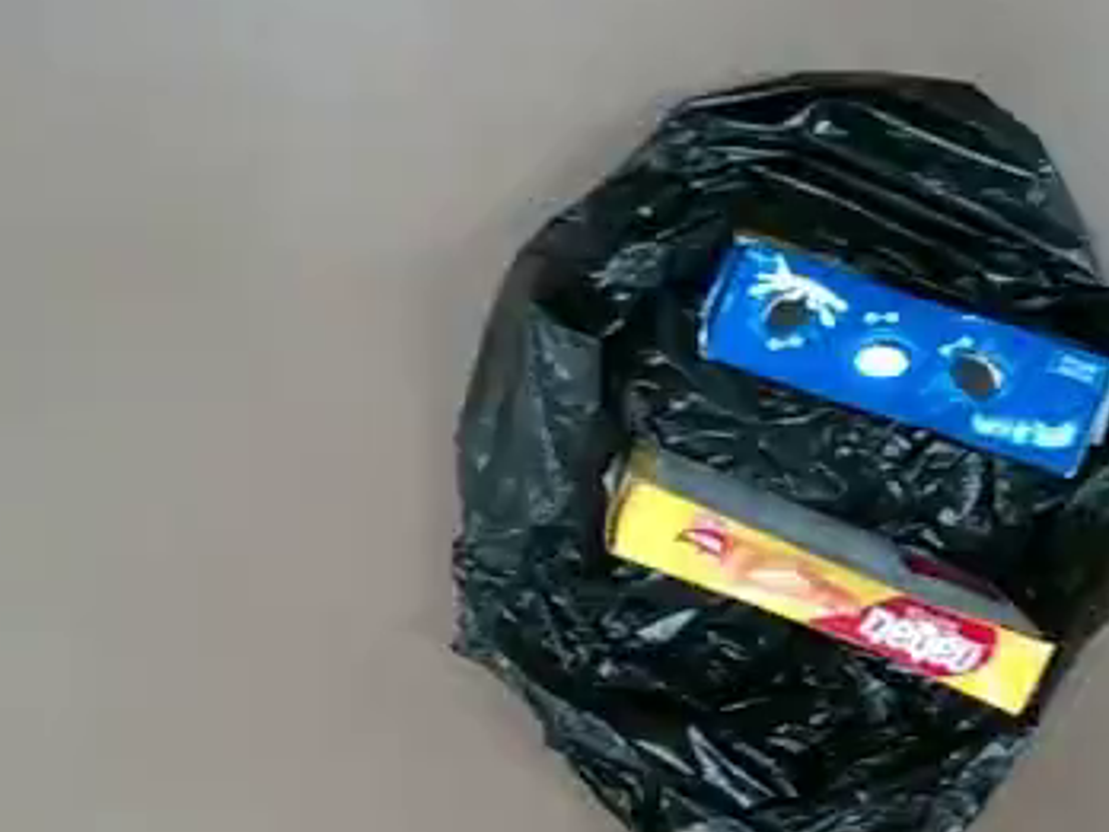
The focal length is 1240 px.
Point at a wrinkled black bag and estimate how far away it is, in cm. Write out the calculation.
Pixel: (753, 744)
Edges: (550, 734), (1075, 209)
Size in the image = √((1075 - 550)² + (734 - 209)²) = 742 px
Real size ≈ 33.5 cm
Depth = focal length · real size / size in the image = 1240 · 33.5 / 742 = 56.0 cm
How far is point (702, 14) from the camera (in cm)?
53.0
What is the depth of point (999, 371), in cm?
52.8
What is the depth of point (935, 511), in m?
0.60
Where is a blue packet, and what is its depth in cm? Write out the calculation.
Pixel: (795, 320)
Edges: (710, 289), (1108, 426)
Size in the image = √((1108 - 710)² + (426 - 289)²) = 421 px
Real size ≈ 18.4 cm
Depth = focal length · real size / size in the image = 1240 · 18.4 / 421 = 54.2 cm
